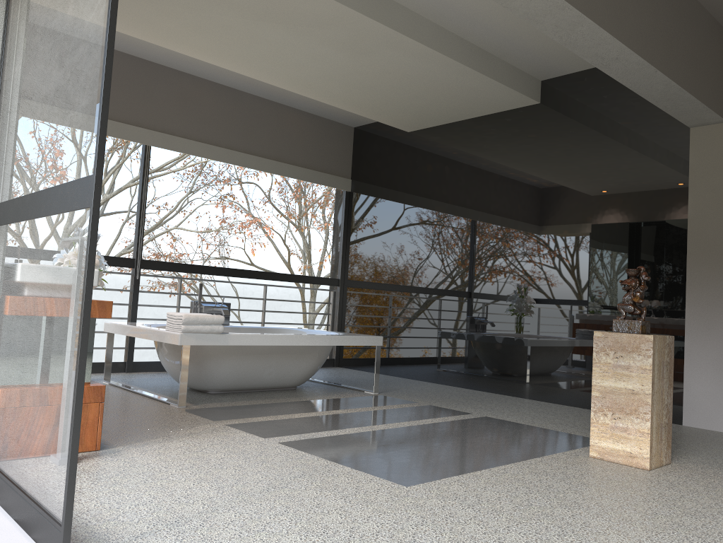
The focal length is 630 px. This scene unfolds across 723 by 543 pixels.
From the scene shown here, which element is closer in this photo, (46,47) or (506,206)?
(46,47)

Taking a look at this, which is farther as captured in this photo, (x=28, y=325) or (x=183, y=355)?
(x=183, y=355)

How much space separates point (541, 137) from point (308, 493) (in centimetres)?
444

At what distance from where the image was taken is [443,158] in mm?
6770

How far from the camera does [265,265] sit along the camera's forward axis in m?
8.76

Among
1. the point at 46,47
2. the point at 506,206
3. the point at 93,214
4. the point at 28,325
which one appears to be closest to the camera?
the point at 93,214

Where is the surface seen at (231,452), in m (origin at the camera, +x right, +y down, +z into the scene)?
(-0.64, 0.92, 3.08)

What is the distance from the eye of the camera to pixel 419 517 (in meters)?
2.29

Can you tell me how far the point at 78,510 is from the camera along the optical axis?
2.14m

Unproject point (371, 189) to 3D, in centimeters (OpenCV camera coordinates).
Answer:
(12, -92, 756)

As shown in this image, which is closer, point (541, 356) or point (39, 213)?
point (39, 213)

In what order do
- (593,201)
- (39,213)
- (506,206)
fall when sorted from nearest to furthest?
(39,213) → (593,201) → (506,206)

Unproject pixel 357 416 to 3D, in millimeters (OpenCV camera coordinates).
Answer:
(-27, 1043, 4333)

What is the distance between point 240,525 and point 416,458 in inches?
51.2

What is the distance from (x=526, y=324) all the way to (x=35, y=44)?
4547 millimetres

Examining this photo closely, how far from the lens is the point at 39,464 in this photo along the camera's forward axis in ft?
7.28

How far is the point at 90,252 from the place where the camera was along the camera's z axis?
1.75 meters

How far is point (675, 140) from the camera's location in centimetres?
501

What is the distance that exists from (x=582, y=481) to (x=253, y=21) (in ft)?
12.2

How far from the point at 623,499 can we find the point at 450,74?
3.79m

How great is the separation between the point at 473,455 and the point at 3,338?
2.30 metres

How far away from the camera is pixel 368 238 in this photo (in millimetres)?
7524

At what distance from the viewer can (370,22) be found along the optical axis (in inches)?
177
